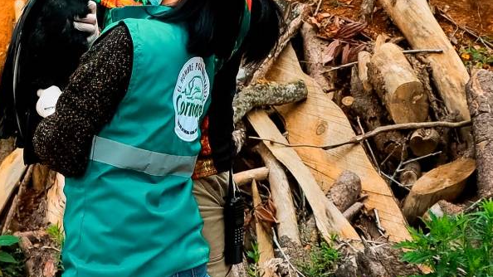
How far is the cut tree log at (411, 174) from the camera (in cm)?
426.6
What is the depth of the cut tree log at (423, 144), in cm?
424.6
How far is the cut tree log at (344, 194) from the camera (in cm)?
416.0
